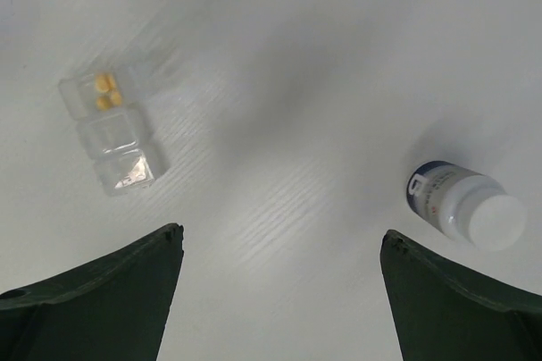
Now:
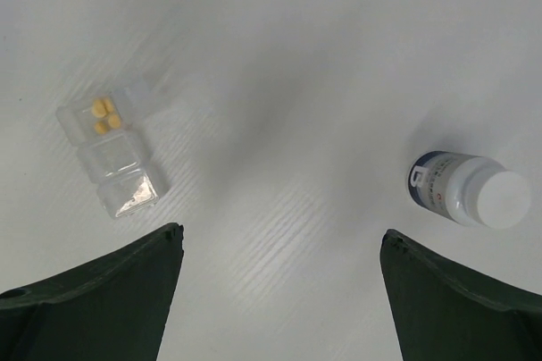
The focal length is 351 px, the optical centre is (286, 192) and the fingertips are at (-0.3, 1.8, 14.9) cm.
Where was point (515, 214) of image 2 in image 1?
[506, 238]
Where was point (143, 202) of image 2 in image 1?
[139, 182]
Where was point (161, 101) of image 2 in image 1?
[164, 82]
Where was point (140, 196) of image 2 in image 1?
[136, 176]
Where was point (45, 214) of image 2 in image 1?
[41, 185]
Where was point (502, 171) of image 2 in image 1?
[498, 194]
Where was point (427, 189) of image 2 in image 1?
[423, 200]
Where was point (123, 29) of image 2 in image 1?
[131, 5]
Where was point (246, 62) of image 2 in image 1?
[256, 50]
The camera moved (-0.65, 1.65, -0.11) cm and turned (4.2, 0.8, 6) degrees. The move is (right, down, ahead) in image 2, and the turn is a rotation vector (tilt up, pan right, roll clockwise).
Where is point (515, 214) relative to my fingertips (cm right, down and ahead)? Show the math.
In image 1: (506, 238)
Lens distortion: small
Without the rotation = (506, 238) rotated by (-4.2, -0.8, -6) degrees = (506, 241)
Shift in y = 241 - 214 = 27 px
Pixels from centre = 241 - 192 = 49 px
Depth = (focal length * move down - pixels from centre * move ahead) / shift = (351 * 1.65 - 49 * (-0.11)) / 27 = (579.15 - (-5.39)) / 27 = 584.54 / 27 = 21.6 cm
Right of the camera ~ 14.3 cm
Down from the camera ~ 1.4 cm
Offset = (right, down, depth) - fingertips = (14.3, 1.4, 21.6) - (-0.3, 1.8, 14.9) = (14.6, -0.4, 6.7) cm
Would the fingertips close on that exact spot? no
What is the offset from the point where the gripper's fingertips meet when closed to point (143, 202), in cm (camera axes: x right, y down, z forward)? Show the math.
In image 1: (139, 182)
Lens distortion: small
Without the rotation = (139, 182) rotated by (-4.2, -0.8, -6) degrees = (134, 224)
Shift in y = 224 - 202 = 22 px
Pixels from centre = 224 - 192 = 32 px
Depth = (focal length * move down - pixels from centre * move ahead) / shift = (351 * 1.65 - 32 * (-0.11)) / 22 = (579.15 - (-3.52)) / 22 = 582.67 / 22 = 26.5 cm
Right of the camera = (x - centre x) * depth / focal length = (143 - 286) * 26.5 / 351 = -10.8 cm
Down from the camera = (y - centre y) * depth / focal length = (202 - 192) * 26.5 / 351 = 0.8 cm
Offset = (right, down, depth) - fingertips = (-10.8, 0.8, 26.5) - (-0.3, 1.8, 14.9) = (-10.5, -1.0, 11.6) cm
Would the fingertips close on that exact spot? no
